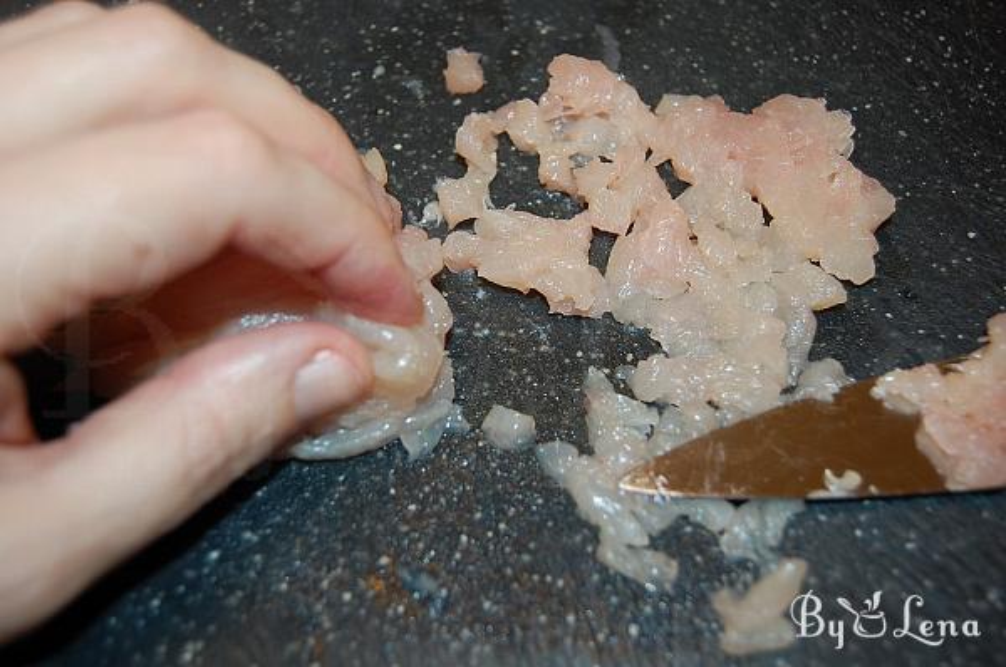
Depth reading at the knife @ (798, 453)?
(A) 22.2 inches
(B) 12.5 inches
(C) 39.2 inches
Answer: B
